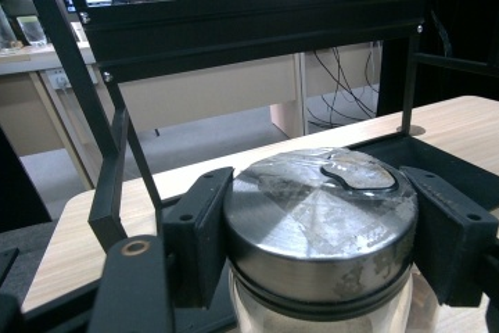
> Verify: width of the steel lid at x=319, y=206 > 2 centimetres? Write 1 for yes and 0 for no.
1
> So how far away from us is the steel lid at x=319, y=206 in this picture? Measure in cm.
7.0
